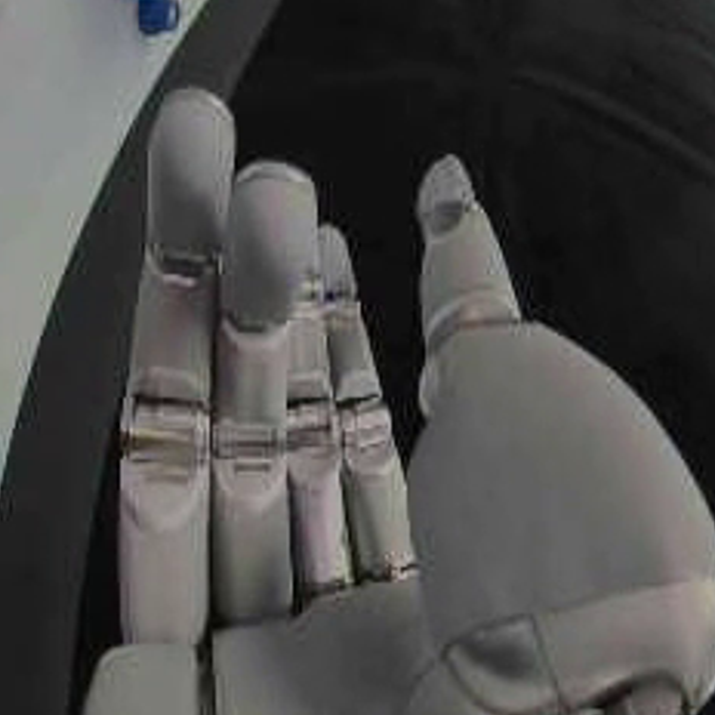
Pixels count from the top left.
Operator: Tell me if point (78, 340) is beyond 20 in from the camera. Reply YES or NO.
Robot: NO
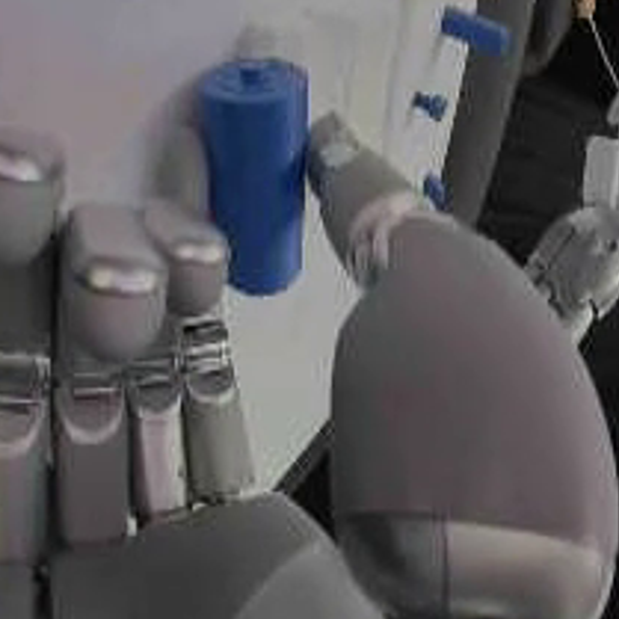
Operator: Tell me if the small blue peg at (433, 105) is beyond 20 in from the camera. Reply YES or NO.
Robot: NO
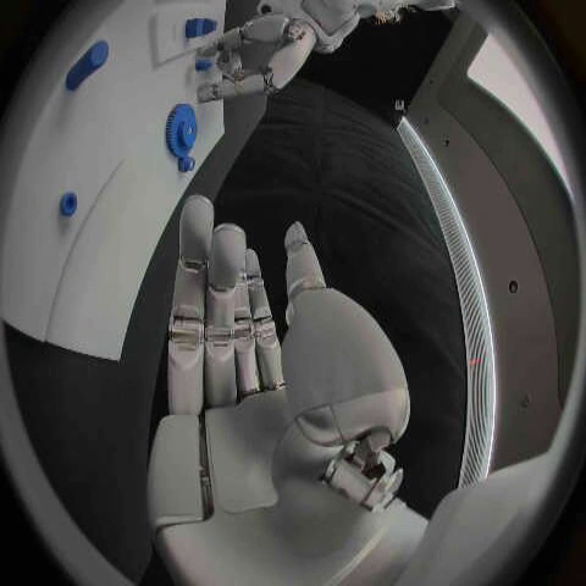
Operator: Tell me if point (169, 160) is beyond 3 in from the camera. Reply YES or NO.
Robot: YES
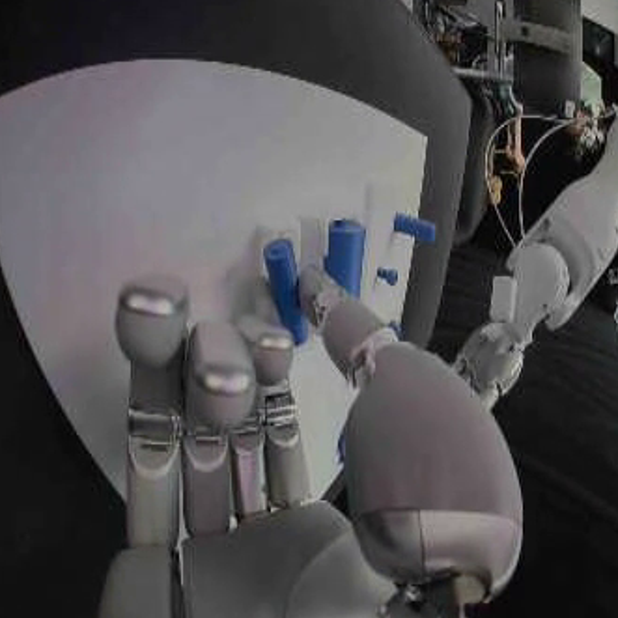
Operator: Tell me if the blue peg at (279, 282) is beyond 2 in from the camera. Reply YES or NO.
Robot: YES
